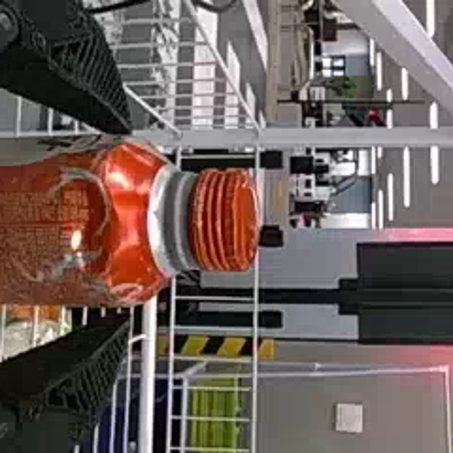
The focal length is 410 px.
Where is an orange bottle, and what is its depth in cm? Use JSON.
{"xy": [82, 221], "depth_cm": 12.7}
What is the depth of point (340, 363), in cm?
192.7
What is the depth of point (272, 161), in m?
1.542
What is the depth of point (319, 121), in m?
8.885
